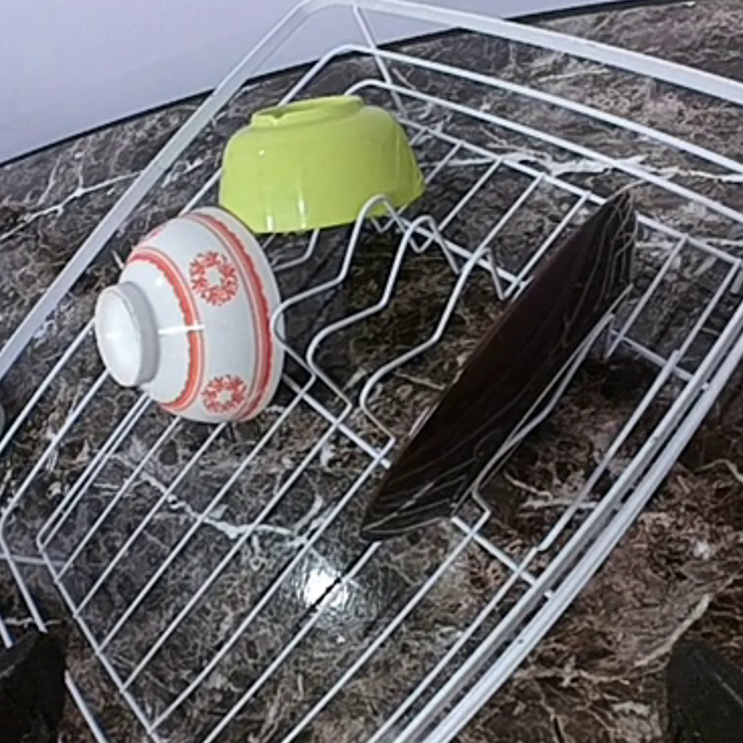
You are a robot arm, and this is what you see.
Query: Horizontally speaking, is the rack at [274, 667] right of the tool tip?
Result: Nope.
Query: Work out how far left or right the small bowl at [310, 160] is from the claw. Tell me briefly.
Result: Best guess: 2.6 centimetres to the left.
Query: Approach-axis distance from fingertips to the small bowl at [310, 160], please. Tell me briefly.
Result: It's 26.4 centimetres.
Query: How much approach distance remains between the fingertips and the rack? Tell me briefly.
Result: 15.6 centimetres.
